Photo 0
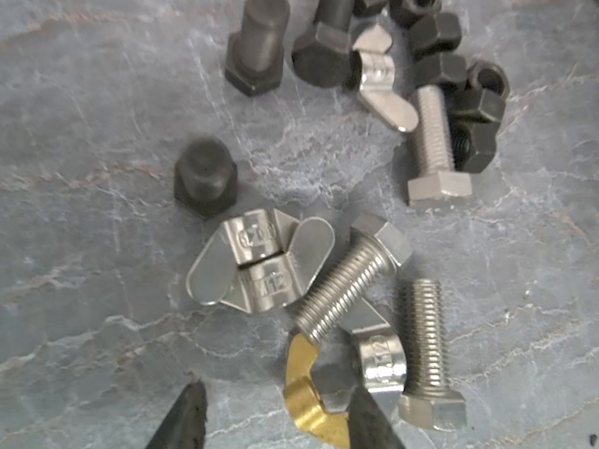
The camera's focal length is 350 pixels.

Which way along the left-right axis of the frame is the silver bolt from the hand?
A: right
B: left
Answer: A
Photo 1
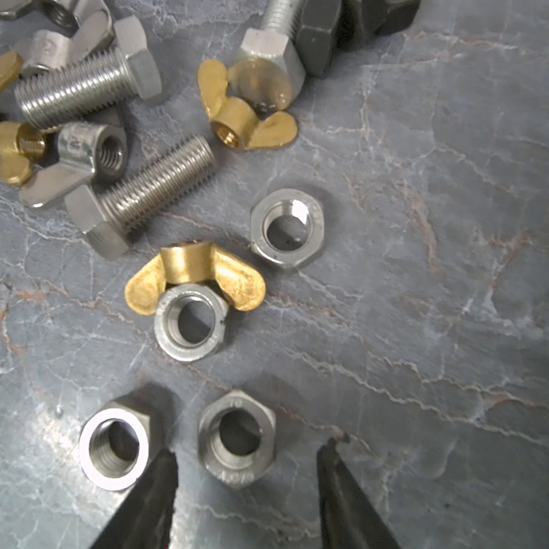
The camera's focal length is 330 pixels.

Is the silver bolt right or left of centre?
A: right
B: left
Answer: B
